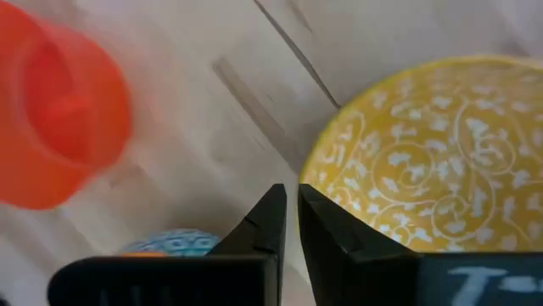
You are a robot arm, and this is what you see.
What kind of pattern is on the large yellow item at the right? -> It has a white pattern of curling vines and leaves.
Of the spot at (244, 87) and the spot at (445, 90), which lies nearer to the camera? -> The spot at (445, 90).
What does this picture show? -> A black two-fingered gripper is over a pale wood-look surface with a yellow patterned round item, a blurry orange-red cup-like object and part of a blue patterned item.
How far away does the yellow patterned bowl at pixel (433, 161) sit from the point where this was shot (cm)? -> Approximately 14.7 centimeters.
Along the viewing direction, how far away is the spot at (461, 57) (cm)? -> Approximately 13.3 centimeters.
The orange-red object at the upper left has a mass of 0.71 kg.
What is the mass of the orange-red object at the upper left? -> 0.71 kg
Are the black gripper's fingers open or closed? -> The gripper looks closed or nearly closed, with its two fingertips close together.
